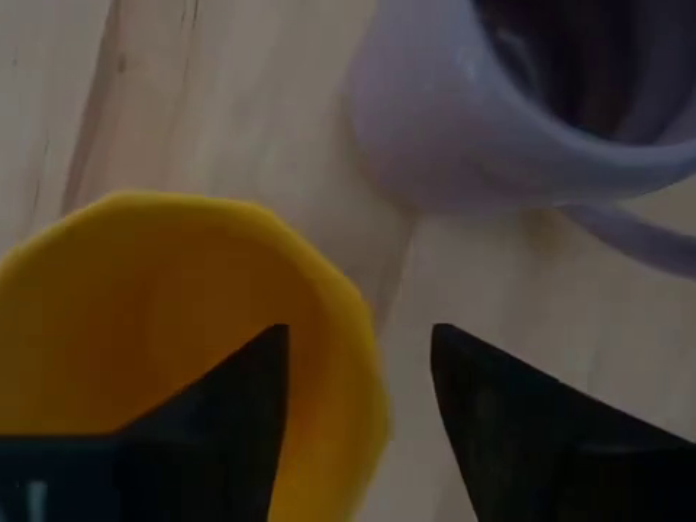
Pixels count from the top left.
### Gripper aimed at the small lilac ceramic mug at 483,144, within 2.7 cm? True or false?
false

